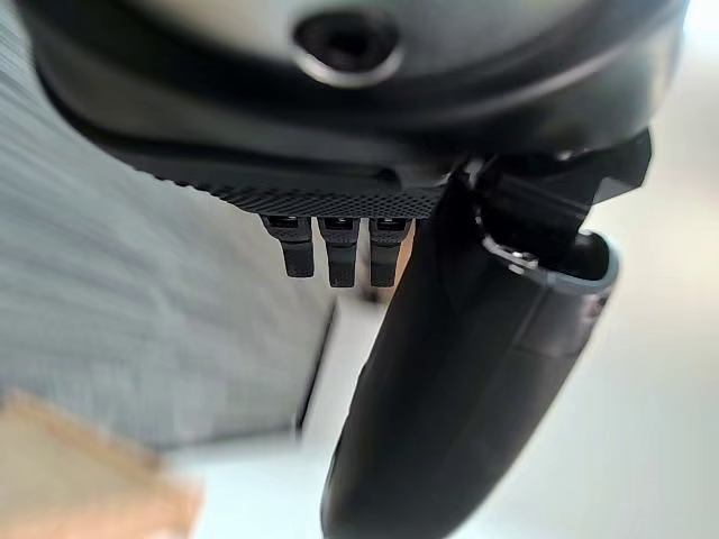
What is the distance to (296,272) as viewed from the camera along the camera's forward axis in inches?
7.91

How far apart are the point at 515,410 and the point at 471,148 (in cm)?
4.5

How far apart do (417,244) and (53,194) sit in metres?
0.751

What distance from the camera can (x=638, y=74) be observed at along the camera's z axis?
51 mm

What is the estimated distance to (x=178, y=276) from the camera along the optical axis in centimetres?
81.6

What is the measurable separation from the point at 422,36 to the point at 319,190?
41 mm

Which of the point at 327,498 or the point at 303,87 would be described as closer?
the point at 303,87

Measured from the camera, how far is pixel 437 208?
61 millimetres

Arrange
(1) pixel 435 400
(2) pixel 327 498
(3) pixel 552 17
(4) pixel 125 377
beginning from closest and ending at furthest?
1. (3) pixel 552 17
2. (1) pixel 435 400
3. (2) pixel 327 498
4. (4) pixel 125 377

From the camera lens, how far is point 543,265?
0.058 metres

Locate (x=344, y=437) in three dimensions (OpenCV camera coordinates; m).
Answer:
(-0.008, 0.039, 0.085)

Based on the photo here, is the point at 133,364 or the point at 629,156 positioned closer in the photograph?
the point at 629,156

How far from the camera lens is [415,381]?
0.066 meters

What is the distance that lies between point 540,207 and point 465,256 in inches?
0.58

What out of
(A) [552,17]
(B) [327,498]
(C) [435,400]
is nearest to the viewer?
(A) [552,17]

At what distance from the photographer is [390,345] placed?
0.234 feet

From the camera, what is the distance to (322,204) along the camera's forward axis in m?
0.092

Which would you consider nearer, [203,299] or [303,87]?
[303,87]

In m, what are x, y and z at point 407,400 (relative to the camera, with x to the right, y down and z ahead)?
(0.006, 0.023, 0.067)

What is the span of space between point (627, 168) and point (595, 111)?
16 millimetres

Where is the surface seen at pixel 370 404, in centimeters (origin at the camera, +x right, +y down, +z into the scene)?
(-0.1, 2.7, 7.5)

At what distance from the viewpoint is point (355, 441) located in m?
0.078
